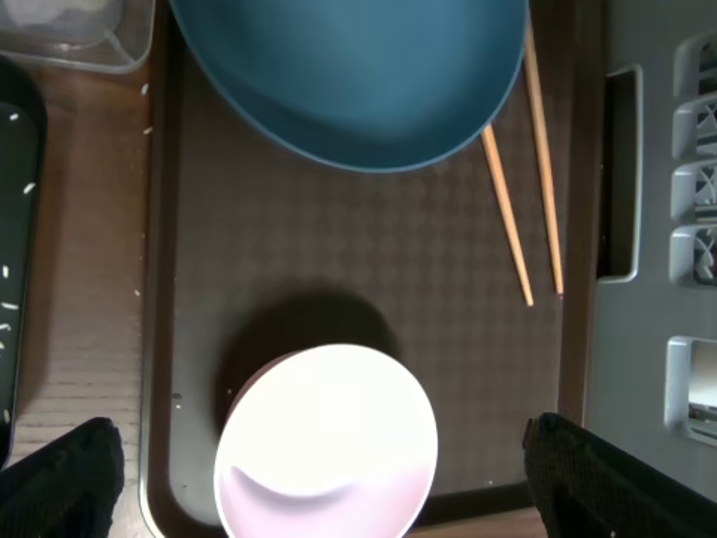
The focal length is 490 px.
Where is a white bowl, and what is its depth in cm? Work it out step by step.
Position in the image: (324, 465)
Edges: (221, 441), (436, 441)
Size in pixels = 436 - 221 = 215 px
Physical size ~ 11.7 cm
Depth = focal length * physical size / size in pixels = 490 * 11.7 / 215 = 26.7 cm
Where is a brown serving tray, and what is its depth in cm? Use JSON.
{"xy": [308, 254], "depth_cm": 28.5}
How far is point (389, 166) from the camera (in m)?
0.255
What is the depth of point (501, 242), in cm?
33.1
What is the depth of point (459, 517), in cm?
31.9
